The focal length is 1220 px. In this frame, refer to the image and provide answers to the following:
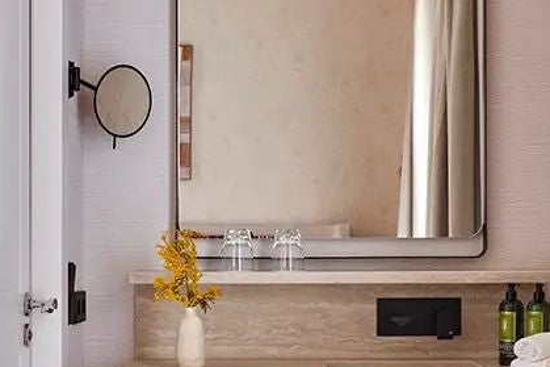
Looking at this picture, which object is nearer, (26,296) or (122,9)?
(26,296)

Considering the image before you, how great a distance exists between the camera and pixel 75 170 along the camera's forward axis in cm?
303

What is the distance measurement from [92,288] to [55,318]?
39cm

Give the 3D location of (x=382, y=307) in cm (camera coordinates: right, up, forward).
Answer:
(28, -32, 312)

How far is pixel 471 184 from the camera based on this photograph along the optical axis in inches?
124

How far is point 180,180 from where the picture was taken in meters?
3.16

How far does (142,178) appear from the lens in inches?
125

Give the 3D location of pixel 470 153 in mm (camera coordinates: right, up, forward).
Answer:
(509, 79, 3153)

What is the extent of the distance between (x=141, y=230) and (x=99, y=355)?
1.11 ft

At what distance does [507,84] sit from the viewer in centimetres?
319

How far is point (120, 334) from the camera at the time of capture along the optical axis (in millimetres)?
3149

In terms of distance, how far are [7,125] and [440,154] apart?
3.87 ft

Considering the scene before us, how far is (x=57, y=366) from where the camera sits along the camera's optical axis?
2757 mm

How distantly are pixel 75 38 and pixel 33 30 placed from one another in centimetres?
25

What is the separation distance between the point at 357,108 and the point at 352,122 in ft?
0.13

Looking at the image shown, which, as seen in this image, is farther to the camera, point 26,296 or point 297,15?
point 297,15

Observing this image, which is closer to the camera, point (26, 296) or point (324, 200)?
point (26, 296)

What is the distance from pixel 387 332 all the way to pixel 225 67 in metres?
0.80

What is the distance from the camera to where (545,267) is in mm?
3155

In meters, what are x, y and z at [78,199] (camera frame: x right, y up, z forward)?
(-0.50, -0.04, 3.08)

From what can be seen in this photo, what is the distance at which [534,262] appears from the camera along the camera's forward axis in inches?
124
